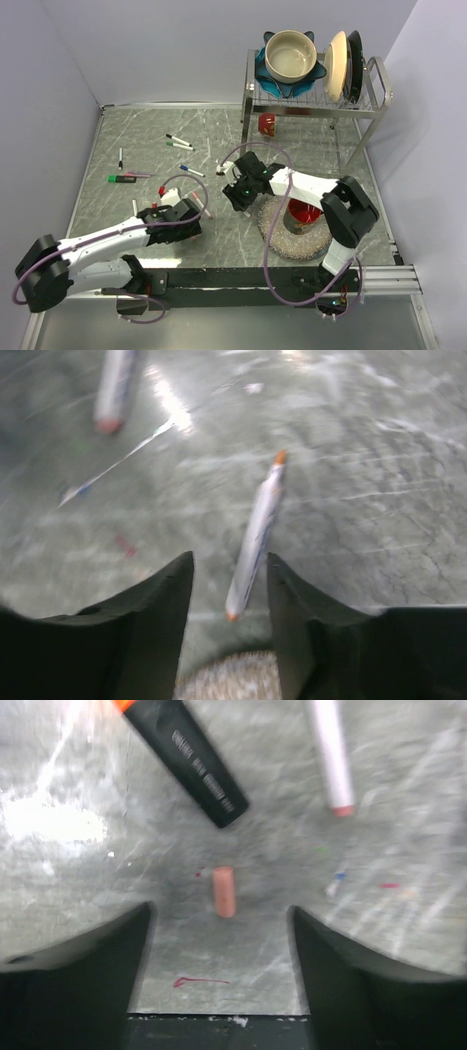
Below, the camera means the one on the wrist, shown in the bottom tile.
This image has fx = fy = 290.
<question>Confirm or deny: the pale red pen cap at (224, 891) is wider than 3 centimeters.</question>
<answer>no</answer>
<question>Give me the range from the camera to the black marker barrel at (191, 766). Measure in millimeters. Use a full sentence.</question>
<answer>In camera coordinates, the black marker barrel at (191, 766) has a depth of 141 millimeters.</answer>
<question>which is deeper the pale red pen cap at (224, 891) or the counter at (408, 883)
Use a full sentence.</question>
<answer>Out of the pale red pen cap at (224, 891) and the counter at (408, 883), the one further from the camera is the counter.</answer>
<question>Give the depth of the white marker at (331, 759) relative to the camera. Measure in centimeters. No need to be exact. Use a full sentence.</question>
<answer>The white marker at (331, 759) has a depth from the camera of 16 centimeters.</answer>
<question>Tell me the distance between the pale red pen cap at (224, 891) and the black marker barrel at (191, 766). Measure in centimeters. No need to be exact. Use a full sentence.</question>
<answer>distance from the pale red pen cap at (224, 891) to the black marker barrel at (191, 766) is roughly 7 centimeters</answer>
